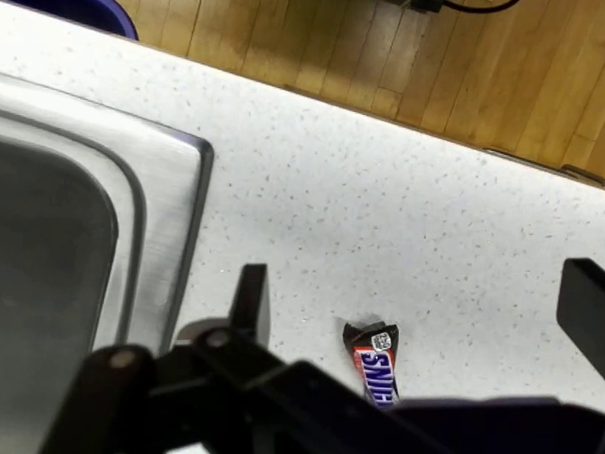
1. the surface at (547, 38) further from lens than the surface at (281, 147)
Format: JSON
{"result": true}
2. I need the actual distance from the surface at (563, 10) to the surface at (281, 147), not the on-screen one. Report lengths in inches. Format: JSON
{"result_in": 41.3}
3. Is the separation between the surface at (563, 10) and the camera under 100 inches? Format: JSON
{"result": true}
